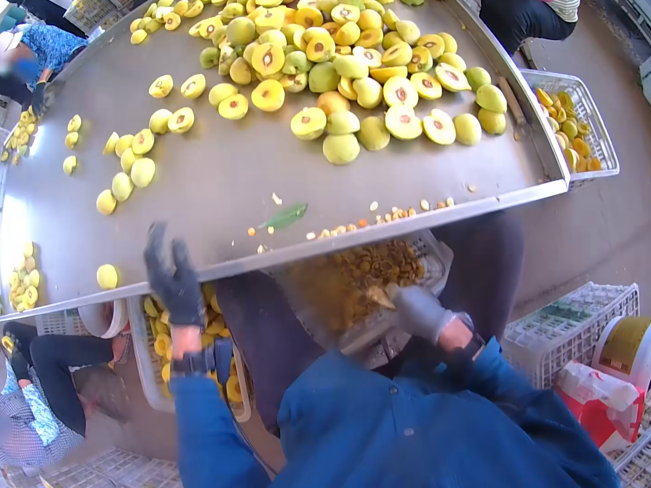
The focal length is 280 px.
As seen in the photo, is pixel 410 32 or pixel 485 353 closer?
pixel 485 353

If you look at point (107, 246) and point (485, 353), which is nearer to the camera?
point (485, 353)

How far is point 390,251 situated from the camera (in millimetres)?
748

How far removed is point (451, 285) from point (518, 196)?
194mm

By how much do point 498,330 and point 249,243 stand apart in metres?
0.45

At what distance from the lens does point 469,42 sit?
1.585 feet

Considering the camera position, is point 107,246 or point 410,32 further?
point 107,246

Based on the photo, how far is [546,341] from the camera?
52.4cm

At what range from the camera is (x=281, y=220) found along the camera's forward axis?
1.593 feet

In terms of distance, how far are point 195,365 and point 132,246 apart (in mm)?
375

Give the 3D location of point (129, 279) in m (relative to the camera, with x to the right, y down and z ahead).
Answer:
(-0.461, 0.085, 0.546)

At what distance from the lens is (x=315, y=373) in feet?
1.48

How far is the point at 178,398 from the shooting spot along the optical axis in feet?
1.02

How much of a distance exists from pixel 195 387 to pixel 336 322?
47.3 centimetres

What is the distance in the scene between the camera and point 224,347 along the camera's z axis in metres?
0.38

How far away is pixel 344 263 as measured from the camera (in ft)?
2.50

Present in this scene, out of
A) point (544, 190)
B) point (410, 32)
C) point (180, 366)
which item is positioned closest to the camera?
point (180, 366)

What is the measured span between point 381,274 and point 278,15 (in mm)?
676

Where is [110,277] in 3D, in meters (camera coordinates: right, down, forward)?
(-0.503, 0.080, 0.519)

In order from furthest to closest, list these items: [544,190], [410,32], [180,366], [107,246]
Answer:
[107,246] > [410,32] > [544,190] > [180,366]

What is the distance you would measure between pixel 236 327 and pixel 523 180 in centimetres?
62.3

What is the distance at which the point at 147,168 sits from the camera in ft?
1.74

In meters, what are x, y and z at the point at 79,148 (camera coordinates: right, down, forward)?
(-0.792, -0.320, 0.617)
